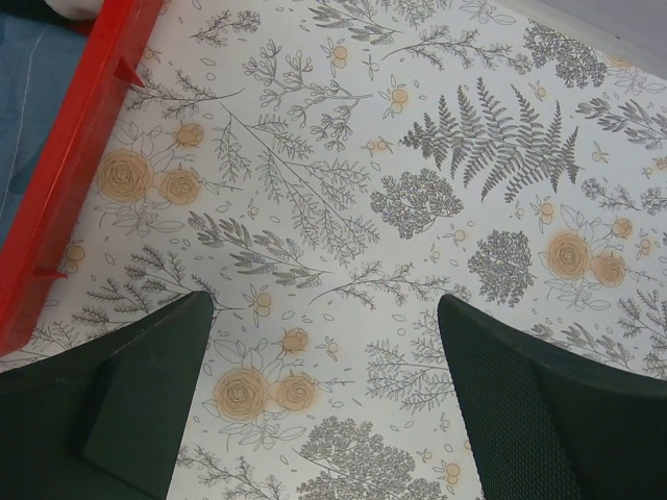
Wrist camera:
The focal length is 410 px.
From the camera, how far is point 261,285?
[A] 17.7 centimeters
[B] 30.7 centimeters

B

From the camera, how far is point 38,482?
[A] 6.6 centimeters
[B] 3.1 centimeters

A

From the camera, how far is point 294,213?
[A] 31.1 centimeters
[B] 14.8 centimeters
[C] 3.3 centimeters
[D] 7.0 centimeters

A

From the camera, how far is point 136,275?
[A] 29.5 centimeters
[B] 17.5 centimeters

A

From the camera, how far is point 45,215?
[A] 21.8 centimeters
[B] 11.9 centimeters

A

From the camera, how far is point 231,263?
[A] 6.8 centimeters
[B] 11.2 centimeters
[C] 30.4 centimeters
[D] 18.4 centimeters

C

